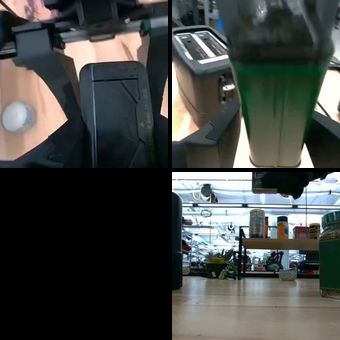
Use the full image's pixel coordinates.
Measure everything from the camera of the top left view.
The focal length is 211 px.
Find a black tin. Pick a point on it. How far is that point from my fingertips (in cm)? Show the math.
Where the fingertips would meet: pixel (117, 120), depth ≈ 11.0 cm
Black tin: pixel (115, 126), depth ≈ 8.5 cm
Forward = object depth - fingertip depth = 8.5 - 11.0 = -2.5 cm
Right of the fingertips ≈ -0.3 cm
Down from the fingertips ≈ -0.2 cm
Straight-line distance = sqrt(forward^2 + right^2 + down^2) = sqrt((-2.5)^2 + (-0.3)^2 + (-0.2)^2) = 2.5 cm
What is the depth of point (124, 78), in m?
0.093
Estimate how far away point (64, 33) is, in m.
0.141
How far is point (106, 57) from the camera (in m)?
0.417
